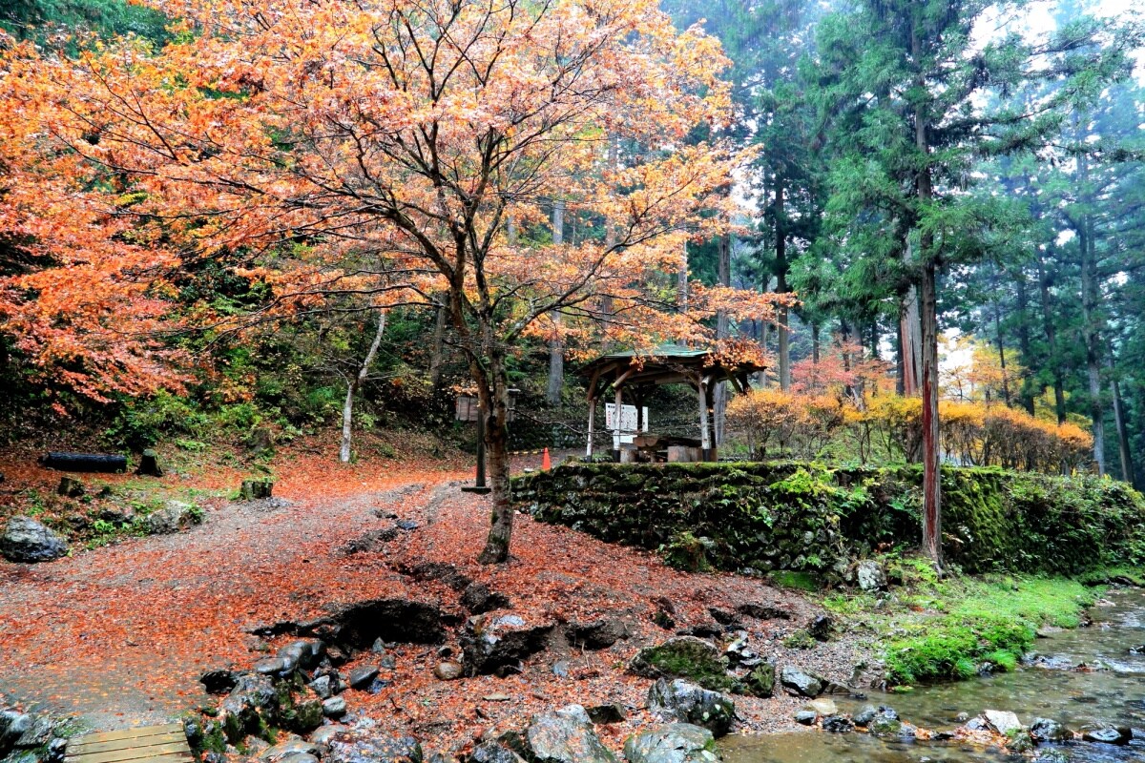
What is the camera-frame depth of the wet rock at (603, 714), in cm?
488.3
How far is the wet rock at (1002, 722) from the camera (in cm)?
503.5
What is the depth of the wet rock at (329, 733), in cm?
427.7
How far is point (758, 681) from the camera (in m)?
5.664
